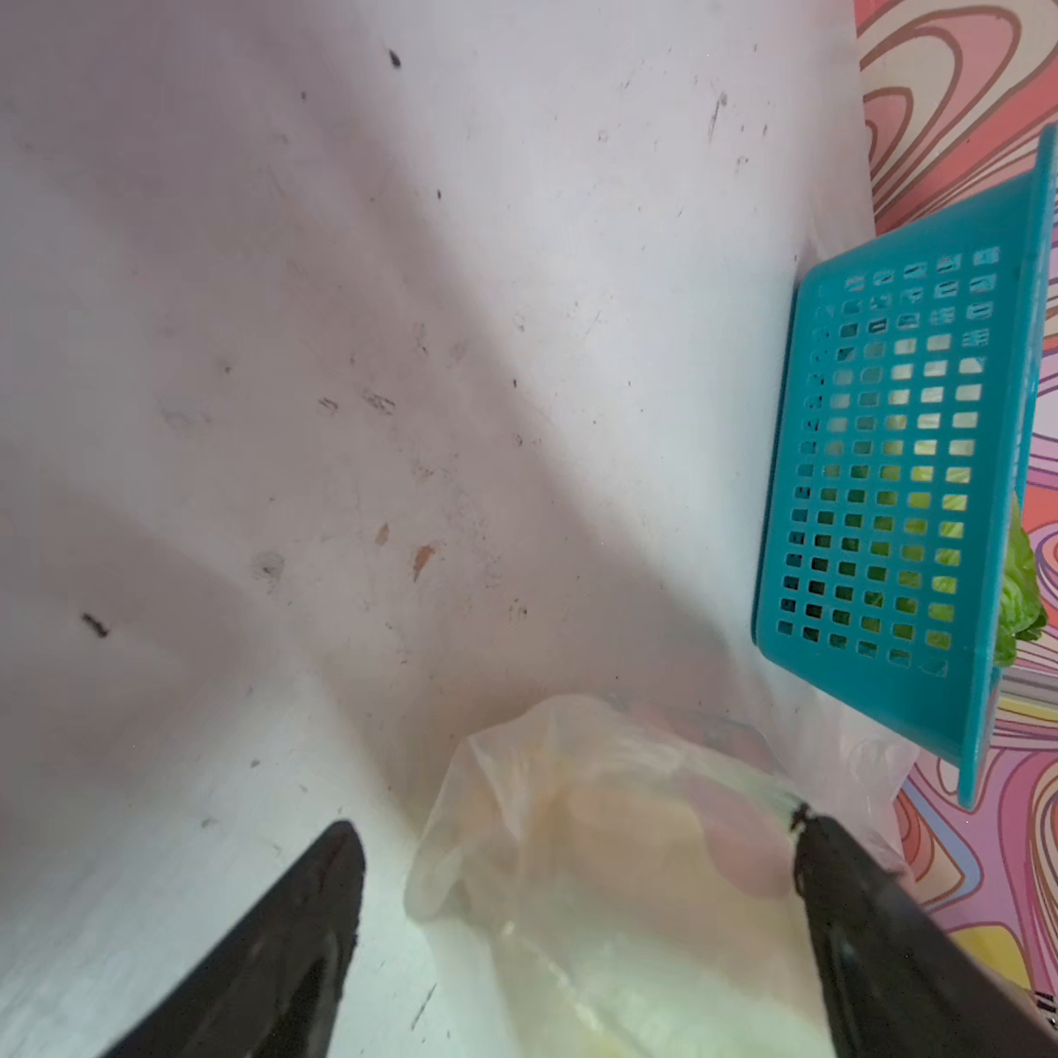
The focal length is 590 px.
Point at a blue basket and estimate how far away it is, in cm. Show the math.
Pixel: (920, 317)
Edge pixels: (778, 435), (1025, 468)
Span in the image = sqrt((1025 - 778)**2 + (468 - 435)**2) = 249 px
True span ~ 10.7 cm
Distance = focal length * true span / span in the image = 590 * 10.7 / 249 = 25.4 cm
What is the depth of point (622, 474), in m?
0.200
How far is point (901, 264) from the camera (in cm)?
26.9
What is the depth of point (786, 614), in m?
0.294
